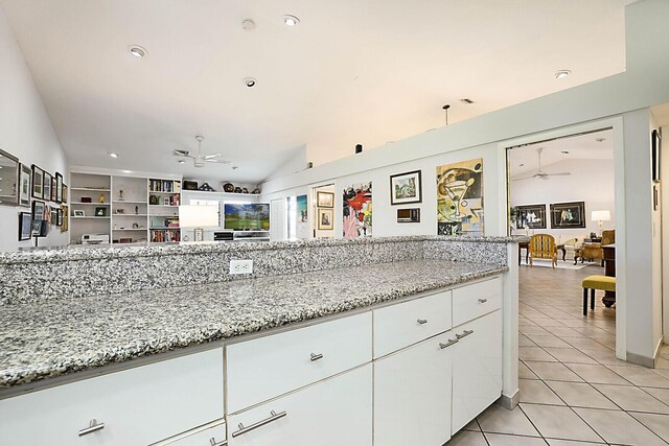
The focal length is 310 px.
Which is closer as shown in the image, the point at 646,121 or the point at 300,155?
the point at 646,121

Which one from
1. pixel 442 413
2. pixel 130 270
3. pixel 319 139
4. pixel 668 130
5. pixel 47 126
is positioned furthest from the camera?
pixel 319 139

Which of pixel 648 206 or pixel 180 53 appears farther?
pixel 180 53

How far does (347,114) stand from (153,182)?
5121 mm

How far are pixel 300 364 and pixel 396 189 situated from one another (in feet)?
13.2

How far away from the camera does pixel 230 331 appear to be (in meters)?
0.77

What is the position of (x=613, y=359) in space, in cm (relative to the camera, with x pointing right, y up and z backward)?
(233, -115, -259)

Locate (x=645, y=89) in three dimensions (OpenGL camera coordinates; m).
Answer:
(2.43, 1.05, -2.42)

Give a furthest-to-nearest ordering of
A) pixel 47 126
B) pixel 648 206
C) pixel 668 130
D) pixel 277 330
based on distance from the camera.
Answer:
pixel 47 126 → pixel 668 130 → pixel 648 206 → pixel 277 330

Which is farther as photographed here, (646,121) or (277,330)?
(646,121)

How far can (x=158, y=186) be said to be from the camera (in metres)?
7.39

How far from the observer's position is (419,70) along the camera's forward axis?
3.73 metres

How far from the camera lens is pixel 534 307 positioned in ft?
13.9

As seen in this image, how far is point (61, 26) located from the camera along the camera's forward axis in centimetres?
285

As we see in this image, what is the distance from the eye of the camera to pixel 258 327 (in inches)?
32.4

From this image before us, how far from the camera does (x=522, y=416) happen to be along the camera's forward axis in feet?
6.04

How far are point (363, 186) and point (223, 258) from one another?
4.14 meters

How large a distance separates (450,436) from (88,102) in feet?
17.6

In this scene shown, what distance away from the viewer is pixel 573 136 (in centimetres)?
290

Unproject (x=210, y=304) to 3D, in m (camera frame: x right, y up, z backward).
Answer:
(-0.39, -0.26, -0.98)

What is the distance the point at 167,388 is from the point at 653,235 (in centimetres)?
346

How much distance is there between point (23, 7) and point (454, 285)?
3943 millimetres

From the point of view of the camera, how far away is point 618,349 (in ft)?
8.51
